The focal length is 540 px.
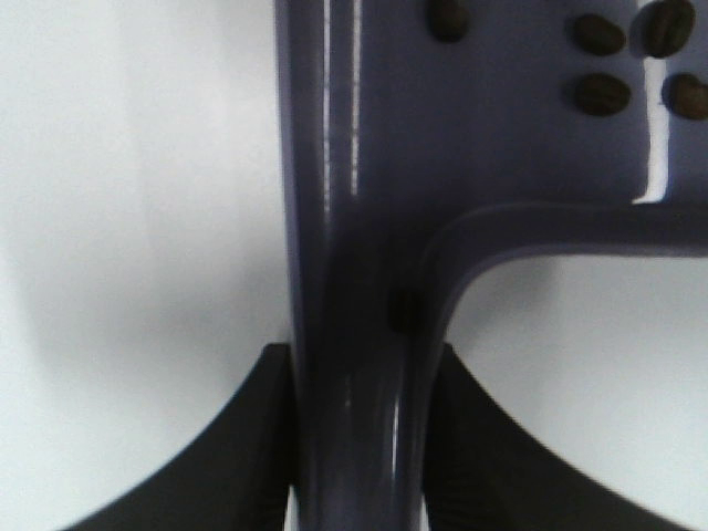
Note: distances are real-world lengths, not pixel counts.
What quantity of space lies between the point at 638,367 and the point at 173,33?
13.2cm

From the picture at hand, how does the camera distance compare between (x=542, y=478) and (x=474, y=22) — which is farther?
(x=474, y=22)

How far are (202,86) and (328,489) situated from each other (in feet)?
0.31

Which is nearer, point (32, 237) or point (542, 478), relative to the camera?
point (542, 478)

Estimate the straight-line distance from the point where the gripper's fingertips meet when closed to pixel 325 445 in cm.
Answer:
1.9

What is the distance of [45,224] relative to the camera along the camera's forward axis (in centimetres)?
12.4

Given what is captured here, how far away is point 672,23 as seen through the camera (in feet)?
0.38

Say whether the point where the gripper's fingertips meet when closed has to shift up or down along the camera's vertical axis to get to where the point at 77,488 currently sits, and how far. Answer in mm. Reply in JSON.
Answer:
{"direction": "down", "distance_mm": 34}

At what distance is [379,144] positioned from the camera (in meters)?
0.12

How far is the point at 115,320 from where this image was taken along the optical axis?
132 millimetres

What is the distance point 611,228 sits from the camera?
0.417 feet

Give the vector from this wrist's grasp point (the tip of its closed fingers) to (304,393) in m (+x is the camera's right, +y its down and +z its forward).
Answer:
(-0.011, 0.004, 0.008)

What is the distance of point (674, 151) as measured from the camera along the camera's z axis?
0.12 meters

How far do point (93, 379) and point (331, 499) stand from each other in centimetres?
6.5

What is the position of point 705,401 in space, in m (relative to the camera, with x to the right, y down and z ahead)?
(0.090, 0.040, 0.140)

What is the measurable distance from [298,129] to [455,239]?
4.4cm

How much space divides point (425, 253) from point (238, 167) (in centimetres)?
4.7

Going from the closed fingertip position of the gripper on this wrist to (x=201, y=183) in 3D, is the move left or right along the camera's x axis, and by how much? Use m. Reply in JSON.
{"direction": "left", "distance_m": 0.033}

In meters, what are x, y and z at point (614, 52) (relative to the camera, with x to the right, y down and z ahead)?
(0.056, -0.041, 0.119)

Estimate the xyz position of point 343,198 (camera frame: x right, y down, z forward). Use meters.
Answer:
(-0.002, -0.010, 0.122)

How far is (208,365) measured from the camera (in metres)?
0.14

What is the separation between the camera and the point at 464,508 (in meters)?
0.08

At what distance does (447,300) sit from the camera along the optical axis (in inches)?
5.15

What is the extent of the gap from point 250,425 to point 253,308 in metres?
0.05

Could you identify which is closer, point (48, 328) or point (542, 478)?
point (542, 478)
